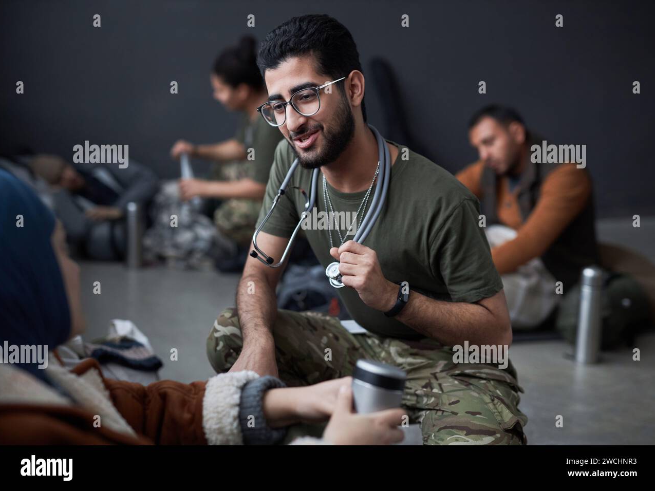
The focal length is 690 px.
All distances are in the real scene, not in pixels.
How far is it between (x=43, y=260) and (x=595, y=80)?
5.72 metres

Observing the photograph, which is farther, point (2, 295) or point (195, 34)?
point (195, 34)

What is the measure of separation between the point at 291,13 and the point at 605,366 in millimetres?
3597

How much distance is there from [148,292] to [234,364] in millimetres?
2490

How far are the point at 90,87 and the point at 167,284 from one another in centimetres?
206

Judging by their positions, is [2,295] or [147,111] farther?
[147,111]

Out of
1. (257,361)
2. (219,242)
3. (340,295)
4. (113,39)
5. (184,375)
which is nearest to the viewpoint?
(257,361)

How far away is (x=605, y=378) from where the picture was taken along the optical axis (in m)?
2.88

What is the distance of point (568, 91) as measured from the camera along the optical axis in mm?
5824

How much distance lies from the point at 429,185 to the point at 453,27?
4317 mm

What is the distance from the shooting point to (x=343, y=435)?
1.07 metres

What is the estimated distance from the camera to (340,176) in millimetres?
1741

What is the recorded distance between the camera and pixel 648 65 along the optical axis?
599 centimetres

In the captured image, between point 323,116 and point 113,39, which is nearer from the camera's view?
point 323,116

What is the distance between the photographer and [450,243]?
157 cm

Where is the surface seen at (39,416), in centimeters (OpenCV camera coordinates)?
(-39, 23, 93)

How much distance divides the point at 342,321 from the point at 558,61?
4.60m

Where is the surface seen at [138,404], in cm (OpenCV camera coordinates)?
(-37, 31, 133)

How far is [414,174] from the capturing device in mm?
1674

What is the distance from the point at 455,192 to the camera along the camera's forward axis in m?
1.61

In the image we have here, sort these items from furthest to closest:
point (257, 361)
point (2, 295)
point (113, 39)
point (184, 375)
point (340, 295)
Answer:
point (113, 39)
point (184, 375)
point (340, 295)
point (257, 361)
point (2, 295)

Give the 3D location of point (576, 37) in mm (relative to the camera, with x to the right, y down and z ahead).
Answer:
(2090, -1747, 5770)

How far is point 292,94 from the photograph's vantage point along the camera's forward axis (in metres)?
1.58
